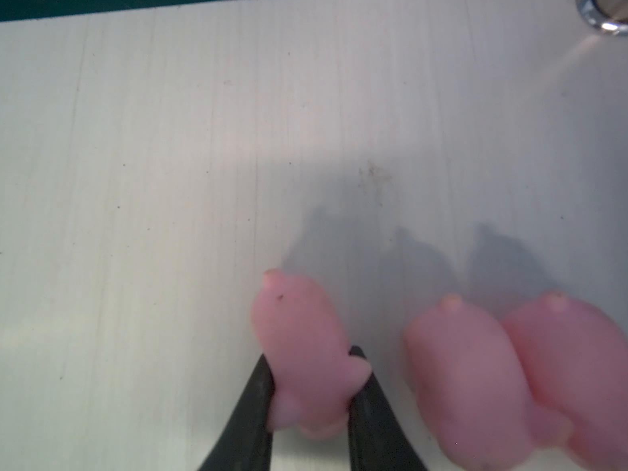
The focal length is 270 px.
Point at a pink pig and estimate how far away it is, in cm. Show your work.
Position in the image: (483, 416)
Edge pixels: (426, 424), (518, 360)
Apparent span = √((518 − 426)² + (424 − 360)²) = 112 px
Actual span ≈ 3.2 cm
Distance = focal length × actual span / apparent span = 270 × 3.2 / 112 = 7.7 cm
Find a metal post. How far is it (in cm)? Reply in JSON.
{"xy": [619, 12], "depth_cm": 10.7}
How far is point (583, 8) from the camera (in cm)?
11.4
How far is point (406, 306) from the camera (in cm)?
10.0
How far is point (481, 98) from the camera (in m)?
0.112
